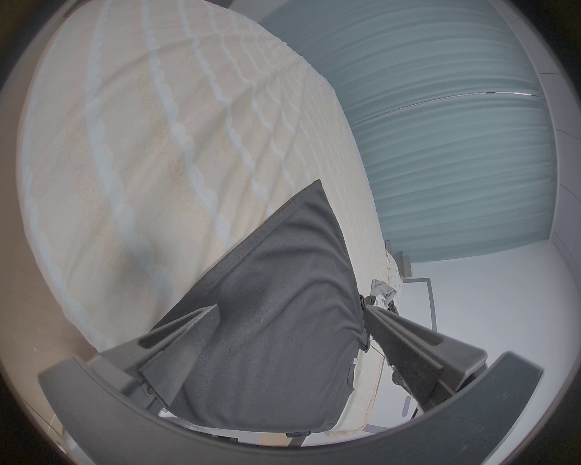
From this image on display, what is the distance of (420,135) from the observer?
99.9cm

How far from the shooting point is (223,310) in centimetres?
13.5

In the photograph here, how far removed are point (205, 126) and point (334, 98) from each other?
3.681ft

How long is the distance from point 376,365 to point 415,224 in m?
1.45

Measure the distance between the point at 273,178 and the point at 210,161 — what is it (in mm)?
102

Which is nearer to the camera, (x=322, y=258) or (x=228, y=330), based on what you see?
(x=228, y=330)

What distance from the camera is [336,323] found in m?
0.34

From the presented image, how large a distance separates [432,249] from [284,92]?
2.17 m

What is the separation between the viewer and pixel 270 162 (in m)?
0.23

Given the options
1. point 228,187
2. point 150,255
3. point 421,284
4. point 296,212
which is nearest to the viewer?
point 150,255

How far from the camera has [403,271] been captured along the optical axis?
1588mm

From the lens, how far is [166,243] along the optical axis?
10.9cm

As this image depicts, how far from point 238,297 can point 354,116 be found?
5.433ft

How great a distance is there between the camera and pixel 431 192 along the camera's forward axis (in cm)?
120.6

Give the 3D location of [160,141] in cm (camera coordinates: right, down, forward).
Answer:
(-12.0, -8.4, 10.6)

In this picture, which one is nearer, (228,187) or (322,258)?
(228,187)

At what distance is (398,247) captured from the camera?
1.74 m

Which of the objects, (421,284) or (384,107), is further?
(421,284)

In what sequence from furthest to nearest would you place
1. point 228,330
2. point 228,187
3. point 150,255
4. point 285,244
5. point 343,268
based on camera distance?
1. point 343,268
2. point 285,244
3. point 228,187
4. point 228,330
5. point 150,255

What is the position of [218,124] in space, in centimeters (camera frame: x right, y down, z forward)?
(-8.8, -13.0, 15.7)

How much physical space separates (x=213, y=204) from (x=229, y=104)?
149 millimetres

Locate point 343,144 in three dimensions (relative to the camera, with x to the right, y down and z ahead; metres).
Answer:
(0.250, -0.419, 0.672)

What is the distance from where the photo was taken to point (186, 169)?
12.7 cm
